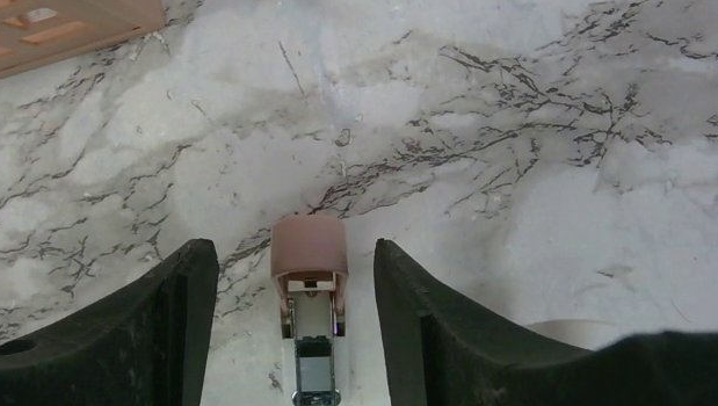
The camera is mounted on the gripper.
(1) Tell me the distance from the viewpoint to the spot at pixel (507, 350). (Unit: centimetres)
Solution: Roughly 7.1 centimetres from the viewpoint.
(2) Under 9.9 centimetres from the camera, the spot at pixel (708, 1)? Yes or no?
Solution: No.
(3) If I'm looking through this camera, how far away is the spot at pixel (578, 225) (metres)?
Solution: I'd say 0.213 metres.
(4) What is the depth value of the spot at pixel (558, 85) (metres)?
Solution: It's roughly 0.202 metres from the lens.
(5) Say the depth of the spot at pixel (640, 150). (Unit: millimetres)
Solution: Estimated at 210 millimetres.
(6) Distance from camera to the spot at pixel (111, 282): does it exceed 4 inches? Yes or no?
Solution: Yes.
